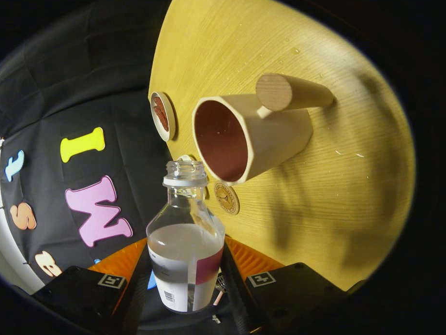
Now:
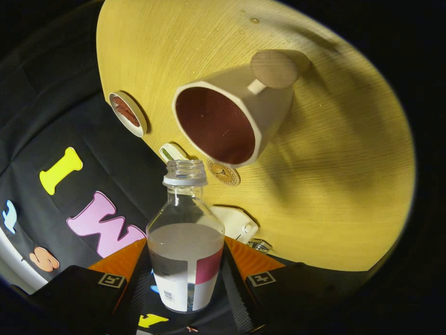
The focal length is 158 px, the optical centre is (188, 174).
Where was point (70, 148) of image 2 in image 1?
[100, 128]
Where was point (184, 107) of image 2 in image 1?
[202, 119]
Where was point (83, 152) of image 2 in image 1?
[110, 136]
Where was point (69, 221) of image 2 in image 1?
[68, 192]
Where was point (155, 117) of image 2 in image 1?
[184, 127]
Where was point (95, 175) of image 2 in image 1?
[111, 161]
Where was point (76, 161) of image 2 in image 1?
[99, 141]
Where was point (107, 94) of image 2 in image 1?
[151, 91]
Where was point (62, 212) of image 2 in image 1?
[65, 181]
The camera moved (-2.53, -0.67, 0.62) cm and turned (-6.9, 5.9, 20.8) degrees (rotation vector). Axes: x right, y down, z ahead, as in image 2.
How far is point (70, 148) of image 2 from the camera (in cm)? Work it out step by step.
In image 1: (100, 128)
Lens distortion: too large to triangulate
Depth by eye ≈ 66.5 cm
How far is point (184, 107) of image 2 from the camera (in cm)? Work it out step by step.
In image 1: (202, 119)
Lens distortion: too large to triangulate
Depth by eye ≈ 13.7 cm
